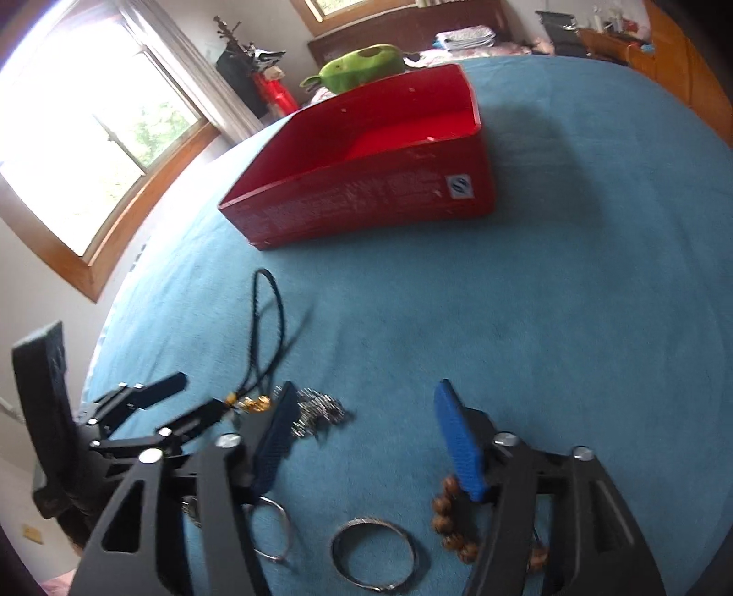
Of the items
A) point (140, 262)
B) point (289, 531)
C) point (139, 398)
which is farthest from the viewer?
point (140, 262)

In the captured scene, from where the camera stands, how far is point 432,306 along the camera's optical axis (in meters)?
0.170

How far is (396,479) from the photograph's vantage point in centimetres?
12.9

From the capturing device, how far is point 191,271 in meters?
0.352

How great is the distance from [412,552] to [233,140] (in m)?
2.292

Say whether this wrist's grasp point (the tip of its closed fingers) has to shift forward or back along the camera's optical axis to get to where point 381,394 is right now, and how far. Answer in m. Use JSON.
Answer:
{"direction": "forward", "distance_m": 0.028}

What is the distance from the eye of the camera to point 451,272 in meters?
0.175

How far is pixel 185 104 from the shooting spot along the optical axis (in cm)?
132.7

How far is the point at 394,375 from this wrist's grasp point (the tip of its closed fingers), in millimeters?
34

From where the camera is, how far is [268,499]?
0.148 meters

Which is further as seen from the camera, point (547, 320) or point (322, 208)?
point (322, 208)

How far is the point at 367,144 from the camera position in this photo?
31.6 centimetres

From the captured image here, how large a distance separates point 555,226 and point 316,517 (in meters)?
0.243

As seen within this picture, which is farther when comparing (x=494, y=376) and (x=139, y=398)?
(x=139, y=398)

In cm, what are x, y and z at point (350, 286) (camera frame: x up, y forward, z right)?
(1.9, 20.5, -1.1)

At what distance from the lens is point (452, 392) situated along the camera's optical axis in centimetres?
10.9

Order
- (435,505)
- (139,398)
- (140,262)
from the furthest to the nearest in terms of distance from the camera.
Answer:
(140,262)
(139,398)
(435,505)

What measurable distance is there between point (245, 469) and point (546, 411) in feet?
0.438

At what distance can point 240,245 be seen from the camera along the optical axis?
1.029 feet

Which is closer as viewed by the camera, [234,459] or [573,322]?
[234,459]

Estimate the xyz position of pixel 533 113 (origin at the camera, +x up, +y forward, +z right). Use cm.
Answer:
(23.9, 22.8, 20.0)

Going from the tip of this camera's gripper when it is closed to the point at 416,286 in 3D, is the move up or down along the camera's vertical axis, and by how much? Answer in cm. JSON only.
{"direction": "up", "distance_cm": 5.4}

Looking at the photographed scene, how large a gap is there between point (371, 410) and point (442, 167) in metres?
0.156

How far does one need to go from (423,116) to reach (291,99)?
2257mm

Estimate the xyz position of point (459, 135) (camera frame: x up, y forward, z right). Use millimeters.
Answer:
(106, 137, 56)

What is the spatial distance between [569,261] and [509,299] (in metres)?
0.051

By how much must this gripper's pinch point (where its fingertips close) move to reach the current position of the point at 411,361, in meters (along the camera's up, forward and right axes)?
(0.008, 0.030, 0.025)
